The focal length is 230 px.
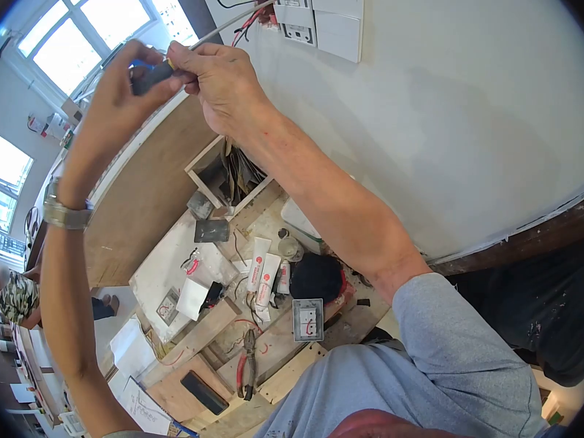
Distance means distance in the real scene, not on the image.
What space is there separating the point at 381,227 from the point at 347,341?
18.91 inches

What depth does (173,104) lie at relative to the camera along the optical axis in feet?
1.713

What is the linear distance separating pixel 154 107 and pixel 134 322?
0.886m

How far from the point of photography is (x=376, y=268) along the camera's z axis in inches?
10.57

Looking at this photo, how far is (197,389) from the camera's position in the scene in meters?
0.505

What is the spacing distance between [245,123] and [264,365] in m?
0.620

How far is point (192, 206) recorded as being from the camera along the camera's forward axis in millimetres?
753

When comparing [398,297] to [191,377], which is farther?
[191,377]

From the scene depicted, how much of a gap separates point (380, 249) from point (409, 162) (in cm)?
24.1

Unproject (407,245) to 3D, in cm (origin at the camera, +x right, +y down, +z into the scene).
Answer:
(14.6, 3.4, 25.8)

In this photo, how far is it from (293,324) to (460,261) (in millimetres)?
487

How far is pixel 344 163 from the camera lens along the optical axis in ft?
1.916

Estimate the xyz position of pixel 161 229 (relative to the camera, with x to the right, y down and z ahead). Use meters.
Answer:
(-0.491, 0.040, 0.743)

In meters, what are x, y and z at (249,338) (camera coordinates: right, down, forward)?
(-0.117, 0.332, 0.551)

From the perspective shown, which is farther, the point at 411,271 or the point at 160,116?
the point at 160,116

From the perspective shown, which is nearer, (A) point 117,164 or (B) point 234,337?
(A) point 117,164

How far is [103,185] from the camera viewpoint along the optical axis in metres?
0.485

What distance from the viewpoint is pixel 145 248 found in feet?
2.370

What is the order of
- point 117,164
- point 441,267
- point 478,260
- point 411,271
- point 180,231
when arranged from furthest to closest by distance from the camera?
point 180,231 → point 441,267 → point 117,164 → point 478,260 → point 411,271

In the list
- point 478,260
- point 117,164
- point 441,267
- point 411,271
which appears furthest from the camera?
point 441,267

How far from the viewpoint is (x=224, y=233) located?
27.86 inches

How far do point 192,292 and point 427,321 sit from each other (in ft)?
2.015

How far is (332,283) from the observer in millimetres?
574
